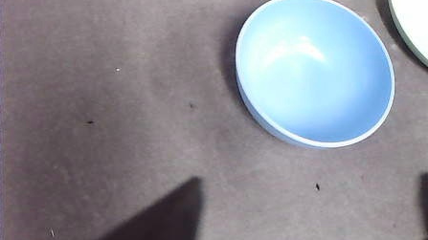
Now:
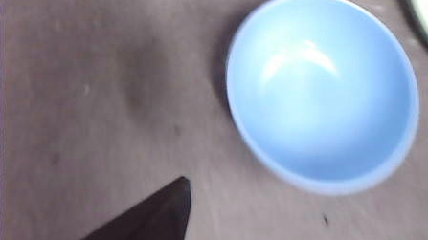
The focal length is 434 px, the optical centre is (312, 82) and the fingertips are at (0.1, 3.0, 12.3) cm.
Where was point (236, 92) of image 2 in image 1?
[243, 68]
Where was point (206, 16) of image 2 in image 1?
[217, 18]
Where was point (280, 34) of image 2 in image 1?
[280, 28]
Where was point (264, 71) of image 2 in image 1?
[267, 58]
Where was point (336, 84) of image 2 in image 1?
[326, 74]
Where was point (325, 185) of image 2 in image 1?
[316, 144]
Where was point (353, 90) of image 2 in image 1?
[341, 78]
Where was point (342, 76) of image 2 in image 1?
[331, 67]
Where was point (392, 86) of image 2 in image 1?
[372, 74]
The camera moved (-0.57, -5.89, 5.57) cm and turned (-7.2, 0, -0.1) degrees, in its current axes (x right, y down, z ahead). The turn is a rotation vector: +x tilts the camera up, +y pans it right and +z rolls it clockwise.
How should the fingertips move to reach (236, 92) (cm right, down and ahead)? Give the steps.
Same point in image 1: (243, 68)
Lens distortion: small
Without the rotation = (243, 68) rotated by (7.2, 0, 0.1) degrees = (242, 13)
Disparity in y = 13 − 92 = -79 px
Pixels from centre = 13 − 82 = -69 px
Depth = (focal length × move down − pixels from centre × move ahead) ÷ disparity = (434 × (-5.89) − (-69) × 5.57) ÷ (-79) = (-2556.26 − (-384.33)) ÷ (-79) = -2171.93 ÷ (-79) = 27.5 cm
Right of the camera = (x − centre x) × depth ÷ focal length = (236 − 312) × 27.5 ÷ 434 = -4.8 cm
Down from the camera = (y − centre y) × depth ÷ focal length = (92 − 82) × 27.5 ÷ 434 = 0.6 cm
Offset = (right, down, depth) − fingertips = (-4.8, 0.6, 27.5) − (0.1, 3.0, 12.3) = (-4.9, -2.4, 15.2) cm
Would the fingertips close on that exact spot? no
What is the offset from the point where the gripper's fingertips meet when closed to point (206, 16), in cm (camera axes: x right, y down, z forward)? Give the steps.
Same point in image 1: (217, 18)
Lens distortion: small
Without the rotation = (217, 18) rotated by (7.2, 0, 0.1) degrees = (215, -39)
Disparity in y = -39 − 16 = -55 px
Pixels from centre = -39 − 82 = -121 px
Depth = (focal length × move down − pixels from centre × move ahead) ÷ disparity = (434 × (-5.89) − (-121) × 5.57) ÷ (-55) = (-2556.26 − (-673.97)) ÷ (-55) = -1882.29 ÷ (-55) = 34.2 cm
Right of the camera = (x − centre x) × depth ÷ focal length = (206 − 312) × 34.2 ÷ 434 = -8.4 cm
Down from the camera = (y − centre y) × depth ÷ focal length = (16 − 82) × 34.2 ÷ 434 = -5.2 cm
Offset = (right, down, depth) − fingertips = (-8.4, -5.2, 34.2) − (0.1, 3.0, 12.3) = (-8.5, -8.2, 21.9) cm
Would the fingertips close on that exact spot? no
